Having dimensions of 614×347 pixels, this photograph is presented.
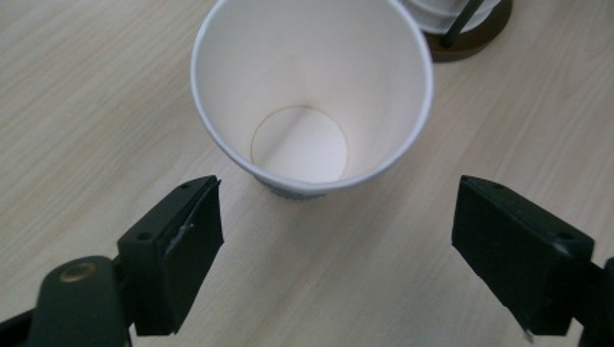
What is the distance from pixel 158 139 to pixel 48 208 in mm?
68

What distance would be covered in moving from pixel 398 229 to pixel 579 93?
164 mm

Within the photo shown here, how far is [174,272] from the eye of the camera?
0.228 feet

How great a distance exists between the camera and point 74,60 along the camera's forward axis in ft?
0.628

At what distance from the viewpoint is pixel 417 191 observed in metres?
0.189

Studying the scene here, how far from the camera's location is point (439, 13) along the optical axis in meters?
0.186

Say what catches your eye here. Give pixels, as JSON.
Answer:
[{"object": "white cup", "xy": [312, 93]}]

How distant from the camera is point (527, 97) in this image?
8.29 inches

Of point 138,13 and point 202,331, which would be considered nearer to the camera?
point 202,331

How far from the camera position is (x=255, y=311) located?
0.545 feet

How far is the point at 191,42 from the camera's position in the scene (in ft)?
0.659

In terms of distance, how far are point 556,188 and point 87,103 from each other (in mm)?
292

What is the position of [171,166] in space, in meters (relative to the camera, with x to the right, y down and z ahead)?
(-0.078, -0.004, 0.181)

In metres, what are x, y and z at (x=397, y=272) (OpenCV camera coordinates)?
(0.051, 0.056, 0.177)

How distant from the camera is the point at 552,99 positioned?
0.212m

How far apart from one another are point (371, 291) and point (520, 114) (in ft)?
0.501

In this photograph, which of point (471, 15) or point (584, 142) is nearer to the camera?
point (471, 15)

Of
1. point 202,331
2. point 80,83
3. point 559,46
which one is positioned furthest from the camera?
point 559,46
